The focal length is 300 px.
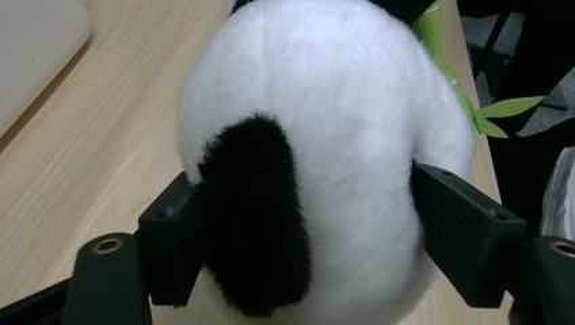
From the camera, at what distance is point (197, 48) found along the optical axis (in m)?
0.278

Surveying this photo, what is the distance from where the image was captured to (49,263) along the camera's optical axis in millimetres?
168

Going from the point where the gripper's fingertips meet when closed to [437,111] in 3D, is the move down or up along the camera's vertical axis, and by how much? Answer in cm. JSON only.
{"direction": "up", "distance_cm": 2.2}

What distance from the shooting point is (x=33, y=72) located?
217mm

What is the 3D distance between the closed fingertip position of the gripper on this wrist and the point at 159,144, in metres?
0.149

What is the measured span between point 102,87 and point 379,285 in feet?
0.870

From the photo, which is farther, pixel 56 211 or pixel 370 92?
pixel 56 211

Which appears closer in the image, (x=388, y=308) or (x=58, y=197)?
(x=388, y=308)

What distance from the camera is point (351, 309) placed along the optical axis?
0.072 m

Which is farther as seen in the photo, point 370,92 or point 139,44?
point 139,44

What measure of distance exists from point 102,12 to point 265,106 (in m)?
0.337

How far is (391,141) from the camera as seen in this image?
0.065m

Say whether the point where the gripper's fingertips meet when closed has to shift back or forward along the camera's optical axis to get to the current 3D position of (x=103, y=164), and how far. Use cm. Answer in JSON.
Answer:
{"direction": "forward", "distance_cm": 9.2}

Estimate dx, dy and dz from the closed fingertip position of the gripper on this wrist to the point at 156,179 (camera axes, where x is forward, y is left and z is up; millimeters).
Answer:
(87, 99, -4)

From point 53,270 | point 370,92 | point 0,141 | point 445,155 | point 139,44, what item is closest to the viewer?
point 370,92

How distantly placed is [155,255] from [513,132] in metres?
0.595

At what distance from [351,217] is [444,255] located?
1.15 inches

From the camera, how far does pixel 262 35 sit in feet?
0.210

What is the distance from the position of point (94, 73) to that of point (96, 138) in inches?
2.95

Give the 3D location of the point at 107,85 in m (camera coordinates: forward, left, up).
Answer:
(0.246, 0.152, 0.065)

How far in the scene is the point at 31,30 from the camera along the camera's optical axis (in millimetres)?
211

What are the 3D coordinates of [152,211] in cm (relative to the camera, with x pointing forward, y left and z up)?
(7.2, 3.3, -1.2)

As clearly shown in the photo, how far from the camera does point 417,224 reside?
3.02 inches

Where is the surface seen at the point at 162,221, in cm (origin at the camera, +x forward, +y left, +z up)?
(6.8, 2.9, -1.4)

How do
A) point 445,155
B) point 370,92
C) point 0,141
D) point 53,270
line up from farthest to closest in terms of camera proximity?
1. point 0,141
2. point 53,270
3. point 445,155
4. point 370,92

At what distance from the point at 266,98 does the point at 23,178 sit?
0.221 metres

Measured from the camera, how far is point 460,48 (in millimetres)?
300
